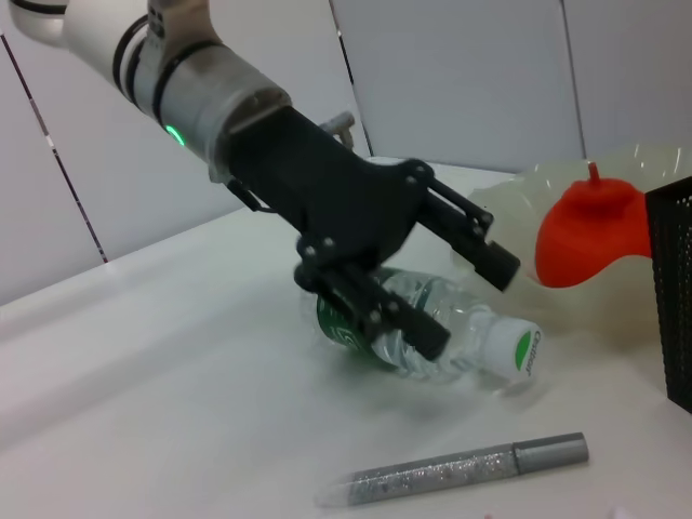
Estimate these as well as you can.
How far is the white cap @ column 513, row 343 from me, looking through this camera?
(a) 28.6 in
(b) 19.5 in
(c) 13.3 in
(c)
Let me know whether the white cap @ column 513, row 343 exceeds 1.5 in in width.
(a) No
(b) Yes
(a)
